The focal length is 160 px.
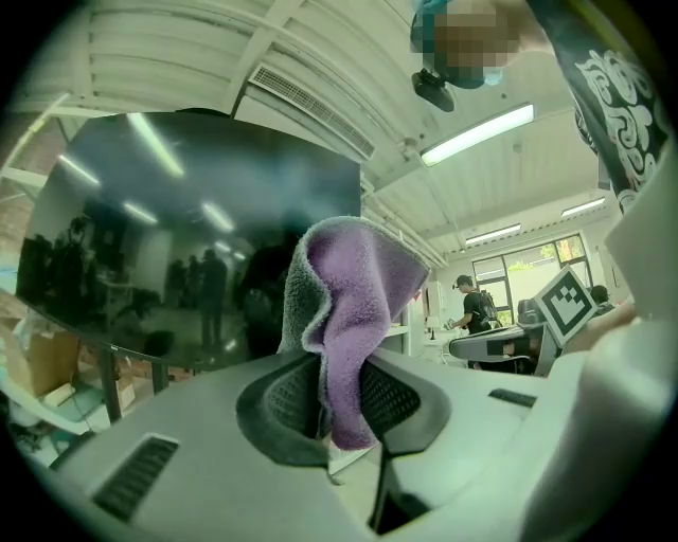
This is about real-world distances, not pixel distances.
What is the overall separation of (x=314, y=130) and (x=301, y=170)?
3.987 feet

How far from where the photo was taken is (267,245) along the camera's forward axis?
1.279ft

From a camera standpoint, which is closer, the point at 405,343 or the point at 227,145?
the point at 227,145

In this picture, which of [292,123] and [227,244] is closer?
[227,244]

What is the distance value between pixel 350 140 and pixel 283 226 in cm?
144.4

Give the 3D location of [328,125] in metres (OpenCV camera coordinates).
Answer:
(-0.086, -1.275, 1.136)

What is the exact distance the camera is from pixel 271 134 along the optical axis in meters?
0.42

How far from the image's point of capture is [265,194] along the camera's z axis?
0.40 metres

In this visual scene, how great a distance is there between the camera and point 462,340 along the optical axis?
19.6 cm

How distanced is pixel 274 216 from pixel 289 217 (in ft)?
0.14

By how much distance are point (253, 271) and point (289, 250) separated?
0.356 feet

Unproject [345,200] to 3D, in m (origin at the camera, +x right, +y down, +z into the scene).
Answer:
(0.025, -0.239, 0.533)

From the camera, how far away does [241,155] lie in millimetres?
370

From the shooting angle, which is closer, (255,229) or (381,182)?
(255,229)

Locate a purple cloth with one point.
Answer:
(355,307)

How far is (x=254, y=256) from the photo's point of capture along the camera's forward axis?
371 millimetres

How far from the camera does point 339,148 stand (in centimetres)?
139.0

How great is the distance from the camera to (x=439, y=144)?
1153 millimetres
